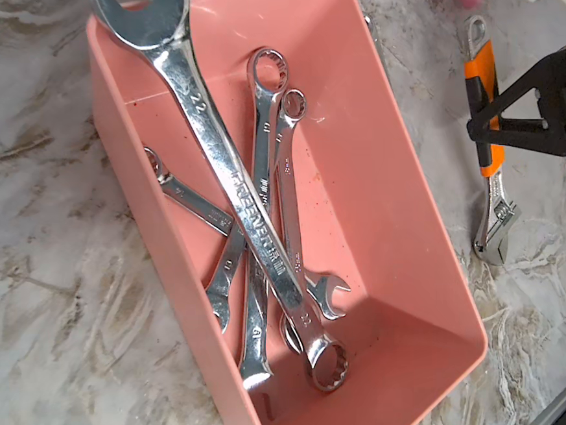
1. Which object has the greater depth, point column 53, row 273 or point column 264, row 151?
Point column 264, row 151.
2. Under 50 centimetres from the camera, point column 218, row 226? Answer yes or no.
Yes.
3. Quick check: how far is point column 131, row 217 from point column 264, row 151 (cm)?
About 9.3 centimetres.
